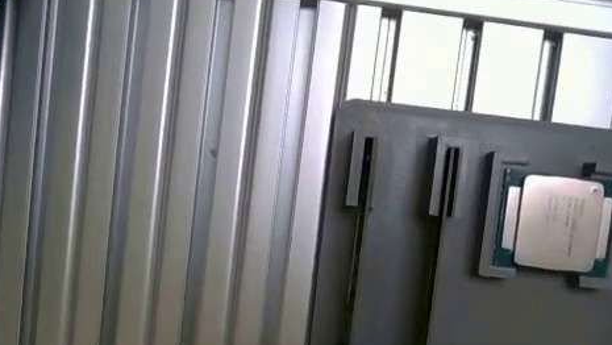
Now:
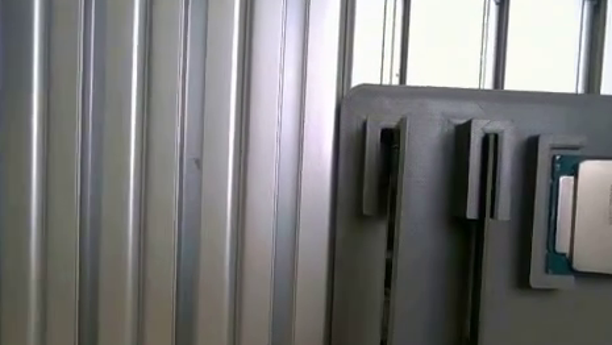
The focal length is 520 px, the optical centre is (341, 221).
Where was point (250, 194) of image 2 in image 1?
[256, 182]
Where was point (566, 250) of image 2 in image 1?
[510, 247]
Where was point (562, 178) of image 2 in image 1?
[511, 188]
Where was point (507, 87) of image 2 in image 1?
[473, 109]
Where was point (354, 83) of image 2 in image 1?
[348, 97]
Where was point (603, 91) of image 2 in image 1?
[553, 118]
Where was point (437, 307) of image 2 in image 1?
[403, 286]
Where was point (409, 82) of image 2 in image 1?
[394, 99]
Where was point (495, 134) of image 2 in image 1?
[456, 149]
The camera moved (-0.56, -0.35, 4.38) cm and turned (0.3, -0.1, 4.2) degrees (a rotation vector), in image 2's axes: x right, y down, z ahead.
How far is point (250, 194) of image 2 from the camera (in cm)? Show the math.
In image 1: (256, 182)
Lens distortion: small
With the camera's turn undone = (256, 182) rotated by (-0.3, 0.1, -4.2) degrees = (254, 191)
Disparity in x = 254 - 250 = 4 px, too small to triangulate
Depth ≈ 20.9 cm
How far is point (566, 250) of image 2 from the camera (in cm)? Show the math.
In image 1: (510, 247)
Lens distortion: small
With the camera's turn undone = (510, 247) rotated by (-0.3, 0.1, -4.2) degrees = (513, 237)
Disparity in x = 513 - 566 = -53 px
Pixels from centre = 513 - 341 = 172 px
Depth = (focal length × move right - pixels from centre × move ahead) / disparity = (520 × (-0.56) - 172 × 4.38) / (-53) = (-291.2 - 753.36) / (-53) = -1044.56 / (-53) = 19.7 cm
